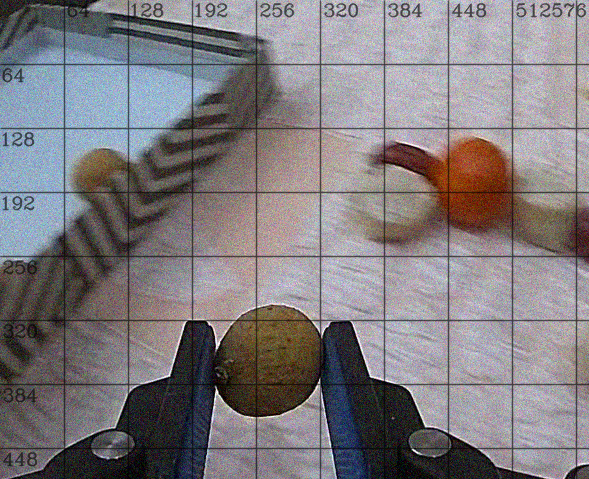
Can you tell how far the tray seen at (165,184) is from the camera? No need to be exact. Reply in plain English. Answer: Roughly 231mm.
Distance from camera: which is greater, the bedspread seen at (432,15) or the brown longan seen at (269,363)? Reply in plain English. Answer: The bedspread is farther.
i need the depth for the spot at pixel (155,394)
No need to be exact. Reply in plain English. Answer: I'd estimate 95mm.
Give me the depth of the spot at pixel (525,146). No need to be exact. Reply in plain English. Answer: It's roughly 244mm from the lens.
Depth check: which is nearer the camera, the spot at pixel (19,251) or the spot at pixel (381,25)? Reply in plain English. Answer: I'd say the spot at pixel (19,251).
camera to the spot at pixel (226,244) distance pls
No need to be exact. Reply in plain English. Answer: I'd estimate 225mm.
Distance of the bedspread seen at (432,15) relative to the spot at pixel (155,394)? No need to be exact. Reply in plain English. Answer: About 317mm.
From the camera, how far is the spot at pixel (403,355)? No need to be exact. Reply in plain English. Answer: It's 184mm away.
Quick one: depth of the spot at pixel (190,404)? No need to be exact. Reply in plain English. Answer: It's 93mm away.
